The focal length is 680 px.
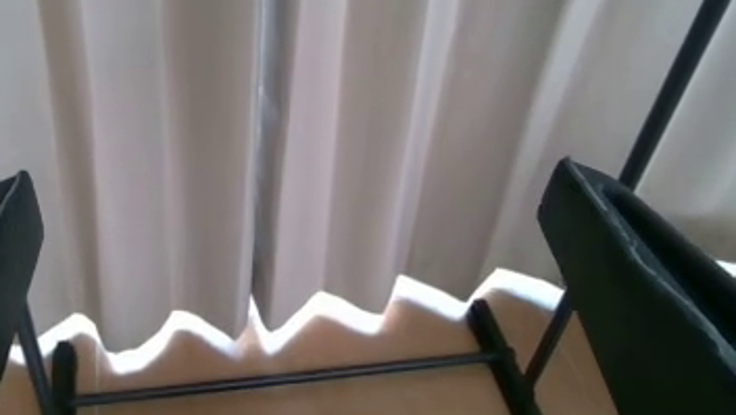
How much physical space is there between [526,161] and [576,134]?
115 millimetres

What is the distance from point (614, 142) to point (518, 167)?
0.169 metres

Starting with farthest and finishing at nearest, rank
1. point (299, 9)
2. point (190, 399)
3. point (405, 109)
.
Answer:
point (190, 399) → point (405, 109) → point (299, 9)

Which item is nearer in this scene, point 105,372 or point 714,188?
point 105,372

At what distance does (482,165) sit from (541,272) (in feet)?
1.138

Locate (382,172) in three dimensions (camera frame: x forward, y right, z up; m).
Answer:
(1.062, 0.018, 0.054)

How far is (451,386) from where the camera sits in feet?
4.017

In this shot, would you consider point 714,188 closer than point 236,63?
No

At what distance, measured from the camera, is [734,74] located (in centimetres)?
114.9

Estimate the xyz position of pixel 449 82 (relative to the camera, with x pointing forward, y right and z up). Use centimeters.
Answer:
(106.0, 11.6, 18.8)

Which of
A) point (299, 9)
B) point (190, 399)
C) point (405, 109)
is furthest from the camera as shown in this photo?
point (190, 399)

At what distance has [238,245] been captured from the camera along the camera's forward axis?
41.50 inches

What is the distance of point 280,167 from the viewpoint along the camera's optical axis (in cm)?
96.6

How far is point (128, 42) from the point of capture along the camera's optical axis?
0.810 meters

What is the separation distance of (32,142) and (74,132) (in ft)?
0.239

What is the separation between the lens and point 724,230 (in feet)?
4.757

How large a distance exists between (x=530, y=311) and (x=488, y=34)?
608 millimetres

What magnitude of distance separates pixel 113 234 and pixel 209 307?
274mm

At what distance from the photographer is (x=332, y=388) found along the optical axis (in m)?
1.183

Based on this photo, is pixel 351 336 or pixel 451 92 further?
pixel 351 336

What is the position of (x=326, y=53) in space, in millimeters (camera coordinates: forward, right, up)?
(915, -59, 206)

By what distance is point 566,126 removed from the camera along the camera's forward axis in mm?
1183

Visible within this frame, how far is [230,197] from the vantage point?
994 mm
